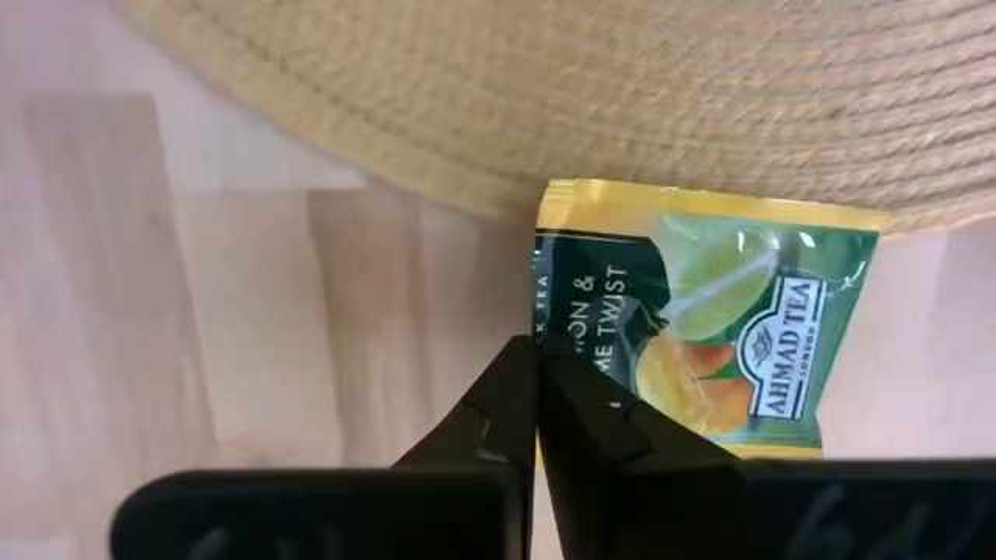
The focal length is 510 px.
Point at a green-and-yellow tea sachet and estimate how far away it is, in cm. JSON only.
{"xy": [696, 287], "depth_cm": 10.5}
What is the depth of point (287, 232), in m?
0.112
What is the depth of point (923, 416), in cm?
12.5
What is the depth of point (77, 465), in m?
0.127
